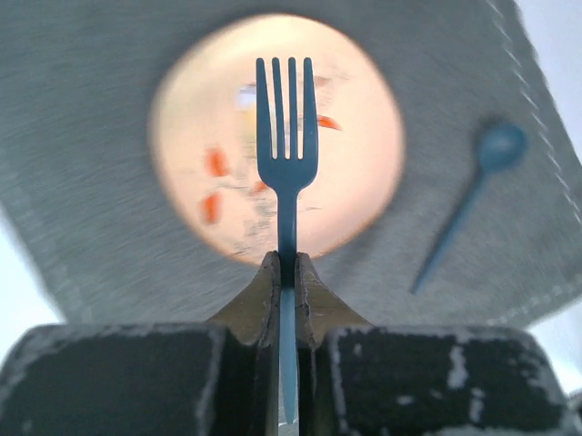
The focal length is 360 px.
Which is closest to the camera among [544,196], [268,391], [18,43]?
[268,391]

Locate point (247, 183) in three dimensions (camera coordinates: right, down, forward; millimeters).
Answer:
(-40, -31, 308)

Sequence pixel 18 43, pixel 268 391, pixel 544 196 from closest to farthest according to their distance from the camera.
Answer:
pixel 268 391
pixel 18 43
pixel 544 196

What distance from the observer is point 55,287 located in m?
0.316

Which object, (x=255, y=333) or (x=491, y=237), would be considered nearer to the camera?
(x=255, y=333)

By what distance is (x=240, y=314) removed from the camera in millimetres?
84

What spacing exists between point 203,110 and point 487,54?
0.852 feet

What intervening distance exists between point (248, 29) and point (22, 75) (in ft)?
0.649

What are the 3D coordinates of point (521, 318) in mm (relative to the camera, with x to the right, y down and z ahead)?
(223, 98, 343)

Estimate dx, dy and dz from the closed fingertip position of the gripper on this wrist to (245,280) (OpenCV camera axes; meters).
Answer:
(-0.042, 0.038, 0.175)

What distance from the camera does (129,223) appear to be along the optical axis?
31.4 cm

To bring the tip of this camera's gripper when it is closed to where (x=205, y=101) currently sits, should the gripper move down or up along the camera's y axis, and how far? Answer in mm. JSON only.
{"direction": "up", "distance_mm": 117}

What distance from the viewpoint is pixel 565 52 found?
32.2 centimetres

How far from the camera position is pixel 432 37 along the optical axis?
0.313 meters

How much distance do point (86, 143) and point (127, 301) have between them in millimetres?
144

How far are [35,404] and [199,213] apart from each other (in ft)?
0.908

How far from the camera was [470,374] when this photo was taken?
3.1cm

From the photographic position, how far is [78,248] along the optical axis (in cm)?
31.4

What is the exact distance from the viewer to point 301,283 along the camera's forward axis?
0.107 m

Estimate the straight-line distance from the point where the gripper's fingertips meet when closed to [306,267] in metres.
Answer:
0.026

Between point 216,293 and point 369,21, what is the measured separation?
0.279 m

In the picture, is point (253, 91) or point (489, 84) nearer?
point (253, 91)

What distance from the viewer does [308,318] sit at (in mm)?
81

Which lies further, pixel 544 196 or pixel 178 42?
pixel 544 196

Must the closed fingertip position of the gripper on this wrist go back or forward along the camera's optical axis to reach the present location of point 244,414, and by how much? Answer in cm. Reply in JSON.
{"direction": "back", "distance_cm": 9.5}

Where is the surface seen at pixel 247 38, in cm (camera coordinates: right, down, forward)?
(-3.8, -14.8, 28.8)

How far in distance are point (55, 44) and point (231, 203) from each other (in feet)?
0.661
